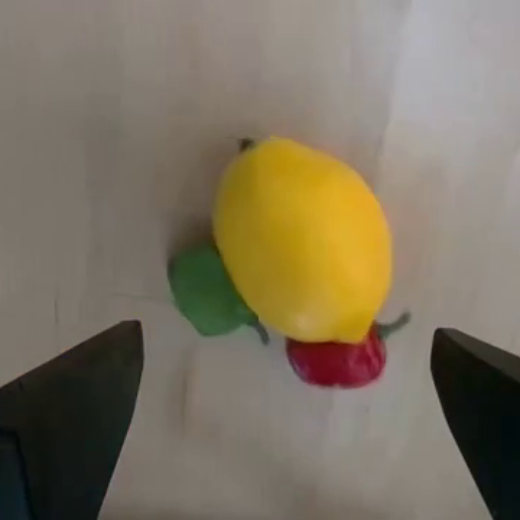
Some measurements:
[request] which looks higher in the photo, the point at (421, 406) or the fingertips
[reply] the fingertips
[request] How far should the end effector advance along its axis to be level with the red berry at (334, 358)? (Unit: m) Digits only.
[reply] 0.049
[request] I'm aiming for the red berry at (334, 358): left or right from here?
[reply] right
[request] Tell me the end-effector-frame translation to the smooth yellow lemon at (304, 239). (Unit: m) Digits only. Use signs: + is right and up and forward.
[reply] [0.005, 0.016, 0.029]
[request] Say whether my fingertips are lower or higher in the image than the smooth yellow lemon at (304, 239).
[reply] lower
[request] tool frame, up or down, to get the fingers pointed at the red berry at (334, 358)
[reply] down
